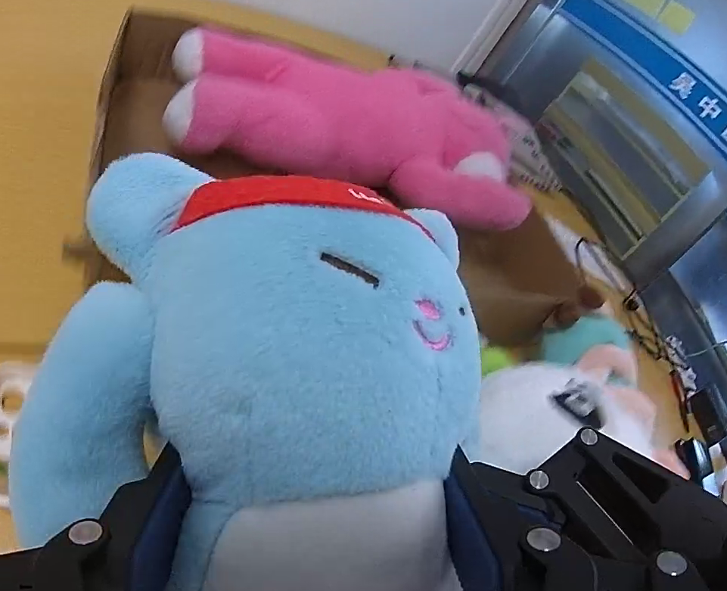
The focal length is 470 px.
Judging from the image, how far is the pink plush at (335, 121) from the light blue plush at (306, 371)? 33.7 cm
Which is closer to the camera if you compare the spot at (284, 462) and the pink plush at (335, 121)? The spot at (284, 462)
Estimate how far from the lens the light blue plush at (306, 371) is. 9.3 cm
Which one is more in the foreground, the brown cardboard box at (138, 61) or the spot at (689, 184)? The brown cardboard box at (138, 61)
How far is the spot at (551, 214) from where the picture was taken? 76.6 cm
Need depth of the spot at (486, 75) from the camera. 109.4 cm
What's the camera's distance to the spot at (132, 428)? 9.5 cm
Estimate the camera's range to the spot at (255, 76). 39.0 cm
